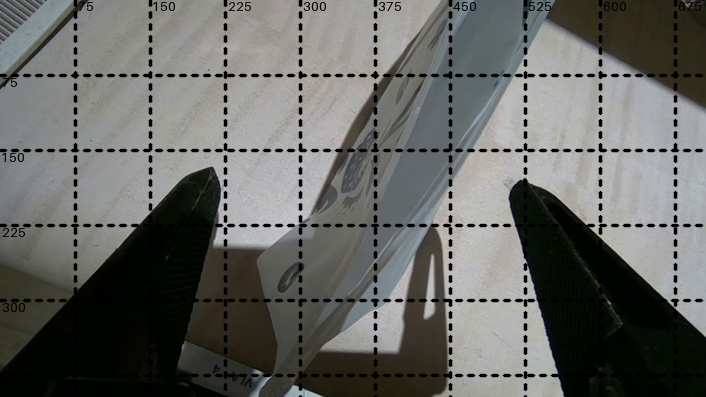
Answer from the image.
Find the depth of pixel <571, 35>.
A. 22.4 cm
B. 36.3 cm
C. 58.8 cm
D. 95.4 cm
A. 22.4 cm
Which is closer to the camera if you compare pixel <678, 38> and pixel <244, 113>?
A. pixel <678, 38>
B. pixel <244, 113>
B. pixel <244, 113>
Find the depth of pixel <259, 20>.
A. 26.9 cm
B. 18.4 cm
B. 18.4 cm
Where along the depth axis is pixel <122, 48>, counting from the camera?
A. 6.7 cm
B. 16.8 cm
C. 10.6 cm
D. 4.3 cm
B. 16.8 cm
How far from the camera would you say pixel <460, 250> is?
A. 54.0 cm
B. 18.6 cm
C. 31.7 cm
B. 18.6 cm
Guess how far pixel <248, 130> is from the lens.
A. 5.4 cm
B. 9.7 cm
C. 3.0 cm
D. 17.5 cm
D. 17.5 cm
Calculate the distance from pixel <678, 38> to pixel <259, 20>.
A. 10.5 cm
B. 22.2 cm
B. 22.2 cm
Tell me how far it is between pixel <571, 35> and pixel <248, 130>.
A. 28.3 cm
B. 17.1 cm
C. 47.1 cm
B. 17.1 cm
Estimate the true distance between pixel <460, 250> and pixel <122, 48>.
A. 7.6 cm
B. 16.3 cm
B. 16.3 cm
